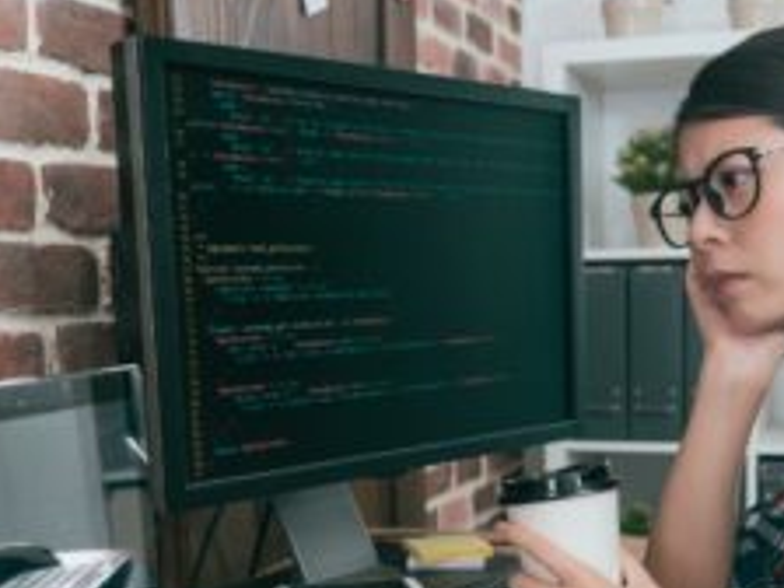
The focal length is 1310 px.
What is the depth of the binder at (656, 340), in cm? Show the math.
Edges: (656, 263), (656, 439)
Physical span ~ 32.5 cm
Apparent span = 439 - 263 = 176 px
Distance = focal length * physical span / apparent span = 1310 * 32.5 / 176 = 241.9 cm
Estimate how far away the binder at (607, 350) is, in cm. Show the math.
Edges: (604, 263), (604, 438)
Physical span ~ 32.8 cm
Apparent span = 438 - 263 = 175 px
Distance = focal length * physical span / apparent span = 1310 * 32.8 / 175 = 245.5 cm
